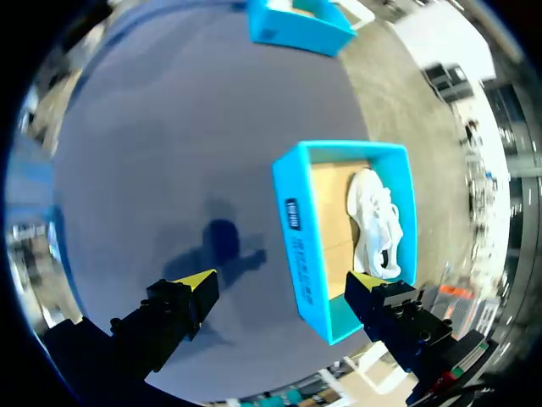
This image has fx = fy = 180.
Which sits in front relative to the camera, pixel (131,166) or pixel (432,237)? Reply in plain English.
Depth-wise, of pixel (131,166) and pixel (432,237), the nearer is pixel (131,166).
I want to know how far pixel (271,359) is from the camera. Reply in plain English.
In this image, the depth of pixel (271,359) is roughly 36.2 centimetres.
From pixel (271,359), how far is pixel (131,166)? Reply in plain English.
Pixel (271,359) and pixel (131,166) are 58.6 centimetres apart.
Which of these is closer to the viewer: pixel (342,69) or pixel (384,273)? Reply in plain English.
In the depth comparison of pixel (342,69) and pixel (384,273), the closer one is pixel (384,273).
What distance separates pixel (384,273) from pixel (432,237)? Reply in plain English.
Pixel (384,273) and pixel (432,237) are 284.4 centimetres apart.
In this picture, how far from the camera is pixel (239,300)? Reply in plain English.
Pixel (239,300) appears at a camera distance of 34.4 centimetres.
